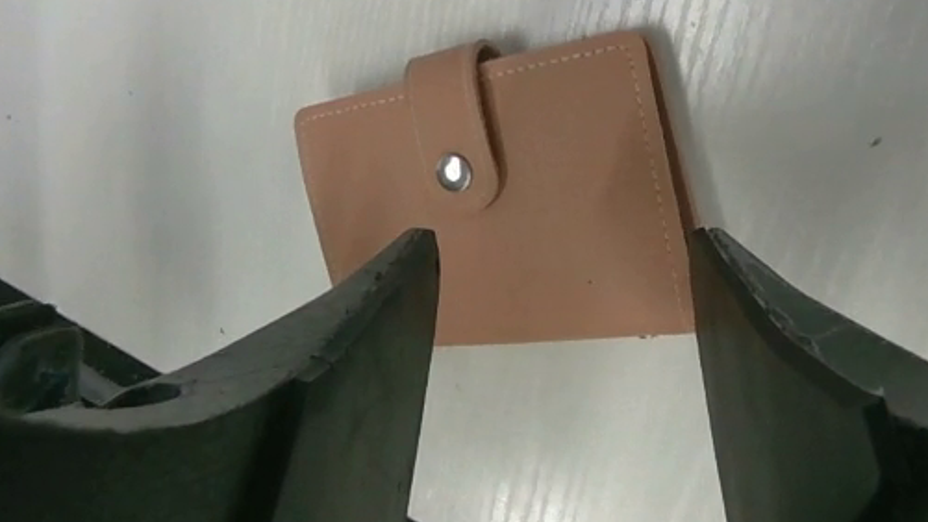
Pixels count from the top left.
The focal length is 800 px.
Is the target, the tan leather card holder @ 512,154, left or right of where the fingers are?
left
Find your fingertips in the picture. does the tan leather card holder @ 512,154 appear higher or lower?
higher
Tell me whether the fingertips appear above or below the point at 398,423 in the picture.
above
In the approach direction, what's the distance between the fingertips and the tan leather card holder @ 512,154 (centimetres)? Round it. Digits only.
4
